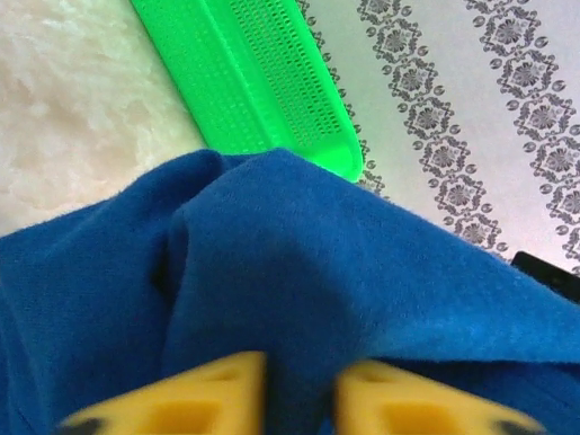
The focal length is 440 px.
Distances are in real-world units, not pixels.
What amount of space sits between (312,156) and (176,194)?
574mm

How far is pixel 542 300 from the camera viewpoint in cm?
9.0

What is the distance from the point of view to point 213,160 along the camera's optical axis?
11.2 centimetres

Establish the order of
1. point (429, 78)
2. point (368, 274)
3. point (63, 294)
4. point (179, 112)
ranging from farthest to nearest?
point (429, 78), point (179, 112), point (63, 294), point (368, 274)

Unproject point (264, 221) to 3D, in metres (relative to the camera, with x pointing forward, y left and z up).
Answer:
(0.089, 0.005, -0.001)

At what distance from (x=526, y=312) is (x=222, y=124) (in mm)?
430

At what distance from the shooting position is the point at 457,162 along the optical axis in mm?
623

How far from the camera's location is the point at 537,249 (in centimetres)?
60.0

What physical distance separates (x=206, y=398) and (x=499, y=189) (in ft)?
2.025

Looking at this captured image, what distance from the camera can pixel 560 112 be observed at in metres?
0.552

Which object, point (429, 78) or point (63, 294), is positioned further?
point (429, 78)

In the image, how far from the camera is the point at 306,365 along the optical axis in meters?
0.082

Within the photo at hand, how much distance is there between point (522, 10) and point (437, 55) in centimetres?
11.2

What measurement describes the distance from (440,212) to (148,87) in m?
0.434

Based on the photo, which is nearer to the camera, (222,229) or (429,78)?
(222,229)

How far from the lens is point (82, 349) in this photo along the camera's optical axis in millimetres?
101

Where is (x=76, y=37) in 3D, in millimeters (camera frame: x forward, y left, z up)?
(411, 200, 168)

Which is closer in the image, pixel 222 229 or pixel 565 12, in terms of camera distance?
pixel 222 229

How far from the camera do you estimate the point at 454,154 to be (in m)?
0.623

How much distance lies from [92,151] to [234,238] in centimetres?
34.2

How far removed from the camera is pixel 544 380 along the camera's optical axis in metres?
0.091

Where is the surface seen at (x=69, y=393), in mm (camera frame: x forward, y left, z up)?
(101, 50, -40)

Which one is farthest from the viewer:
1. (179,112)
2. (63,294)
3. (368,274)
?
(179,112)
